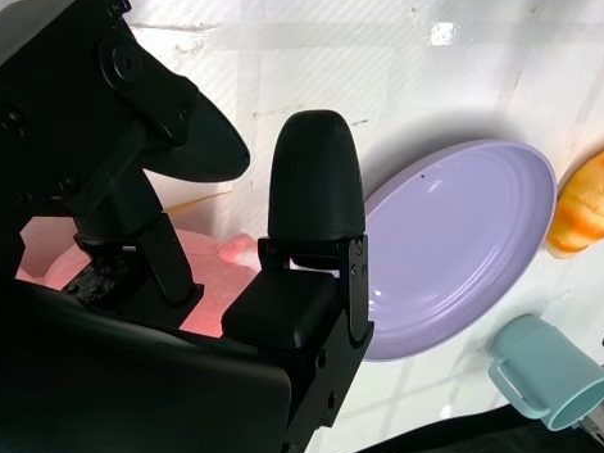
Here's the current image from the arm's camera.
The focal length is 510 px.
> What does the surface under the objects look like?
It is a white, slightly shiny surface with some marks on it.
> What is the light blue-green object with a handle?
It is a mug.
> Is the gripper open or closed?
It is open.
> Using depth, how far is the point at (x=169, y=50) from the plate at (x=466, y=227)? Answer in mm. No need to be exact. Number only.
254
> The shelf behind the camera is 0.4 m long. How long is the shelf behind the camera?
The shelf is 0.4 m long.
